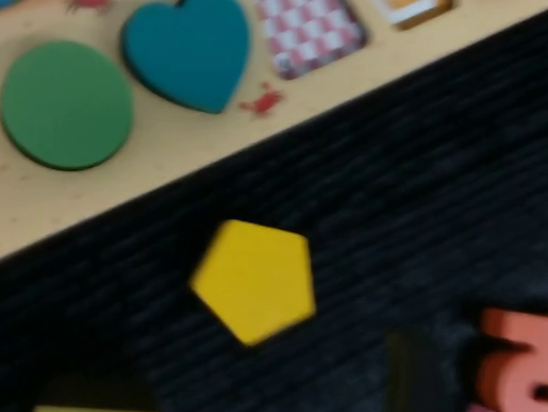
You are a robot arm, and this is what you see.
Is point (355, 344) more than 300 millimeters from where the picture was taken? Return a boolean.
False
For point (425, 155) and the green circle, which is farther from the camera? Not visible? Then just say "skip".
I think point (425, 155).
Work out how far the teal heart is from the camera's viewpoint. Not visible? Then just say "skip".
About 186 millimeters.
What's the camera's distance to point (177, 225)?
The camera is 194 millimeters from point (177, 225).
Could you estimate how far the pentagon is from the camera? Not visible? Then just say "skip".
185 millimeters from the camera.
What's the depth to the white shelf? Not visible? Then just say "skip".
skip
